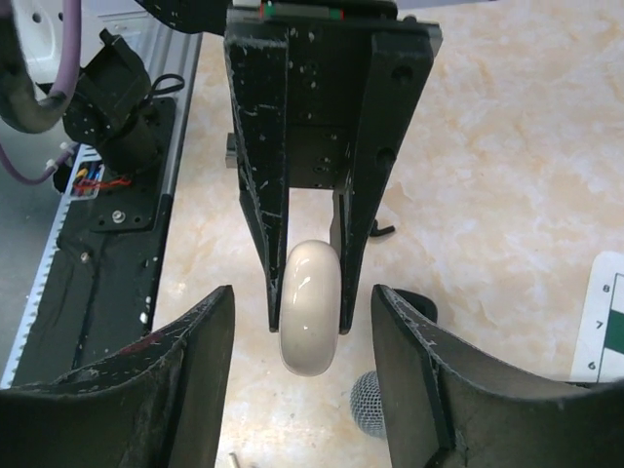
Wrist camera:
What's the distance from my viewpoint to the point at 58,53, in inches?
13.4 in from the camera.
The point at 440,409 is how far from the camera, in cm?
Roughly 7.3 cm from the viewpoint.
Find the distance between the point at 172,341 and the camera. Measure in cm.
Somewhere near 9.3 cm.
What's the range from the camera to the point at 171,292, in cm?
Close to 41.5 cm.
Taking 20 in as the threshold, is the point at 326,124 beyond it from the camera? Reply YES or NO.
NO.
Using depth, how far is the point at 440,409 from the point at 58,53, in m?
I get 0.394 m.
